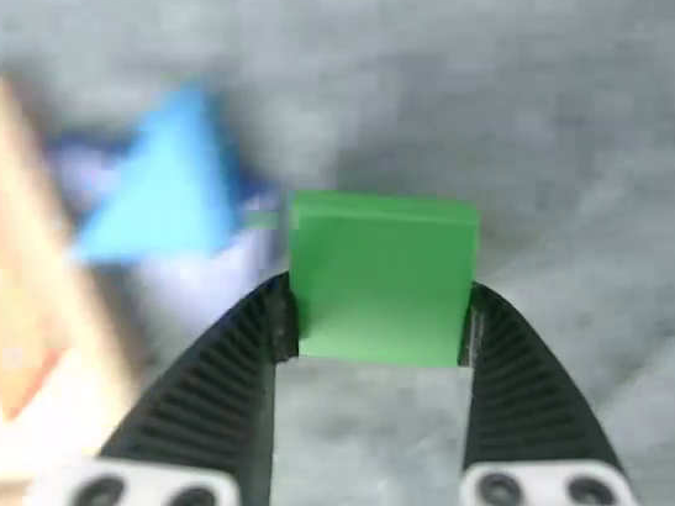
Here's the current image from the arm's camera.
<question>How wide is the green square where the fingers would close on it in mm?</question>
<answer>37</answer>
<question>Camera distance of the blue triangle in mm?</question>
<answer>110</answer>
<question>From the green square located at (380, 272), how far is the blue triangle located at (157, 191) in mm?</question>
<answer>47</answer>
